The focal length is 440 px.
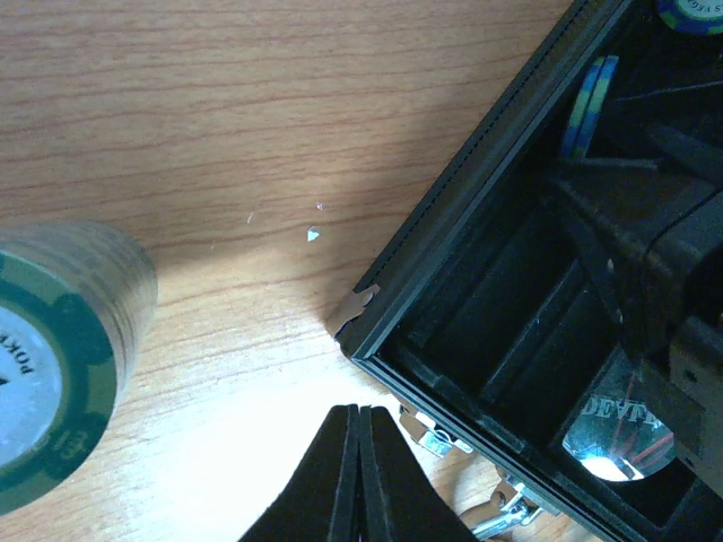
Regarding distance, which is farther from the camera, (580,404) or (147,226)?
(580,404)

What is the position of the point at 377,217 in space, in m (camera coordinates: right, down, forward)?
(0.007, -0.019, 0.150)

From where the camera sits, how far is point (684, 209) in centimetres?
8.4

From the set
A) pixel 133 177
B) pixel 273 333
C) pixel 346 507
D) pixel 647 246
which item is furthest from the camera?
pixel 273 333

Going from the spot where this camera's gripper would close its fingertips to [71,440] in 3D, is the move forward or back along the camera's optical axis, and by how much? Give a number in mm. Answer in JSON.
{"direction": "back", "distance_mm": 32}

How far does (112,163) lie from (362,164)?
73 mm

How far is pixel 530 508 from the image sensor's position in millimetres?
165

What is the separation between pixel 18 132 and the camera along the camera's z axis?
0.359 feet

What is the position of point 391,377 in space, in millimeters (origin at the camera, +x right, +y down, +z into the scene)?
(9, 29, 123)

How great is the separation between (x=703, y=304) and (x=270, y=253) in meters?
0.109

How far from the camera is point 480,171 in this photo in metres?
0.130

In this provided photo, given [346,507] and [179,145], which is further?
[179,145]

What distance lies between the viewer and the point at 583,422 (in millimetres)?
181

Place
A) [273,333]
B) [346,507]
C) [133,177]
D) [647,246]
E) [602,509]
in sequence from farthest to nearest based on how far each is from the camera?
1. [602,509]
2. [273,333]
3. [133,177]
4. [647,246]
5. [346,507]

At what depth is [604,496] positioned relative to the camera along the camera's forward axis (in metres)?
0.172

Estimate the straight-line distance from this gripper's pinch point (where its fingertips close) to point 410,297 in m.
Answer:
0.043

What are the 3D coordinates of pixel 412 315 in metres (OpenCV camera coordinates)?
(0.020, 0.015, 0.157)

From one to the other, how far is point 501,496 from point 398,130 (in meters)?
0.140

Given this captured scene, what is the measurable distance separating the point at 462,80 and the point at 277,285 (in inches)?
3.74

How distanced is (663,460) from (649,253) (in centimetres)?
15.5

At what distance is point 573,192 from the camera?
0.122 meters

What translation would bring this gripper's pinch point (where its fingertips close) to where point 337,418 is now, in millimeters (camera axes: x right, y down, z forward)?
(-5, -7, -11)

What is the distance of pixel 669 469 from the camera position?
19.7 cm

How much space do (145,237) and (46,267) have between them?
0.067 metres

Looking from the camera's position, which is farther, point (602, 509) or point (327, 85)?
point (602, 509)

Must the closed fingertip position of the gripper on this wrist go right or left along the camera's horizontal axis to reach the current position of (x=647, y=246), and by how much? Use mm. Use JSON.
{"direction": "right", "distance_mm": 57}

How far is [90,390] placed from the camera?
0.063 m
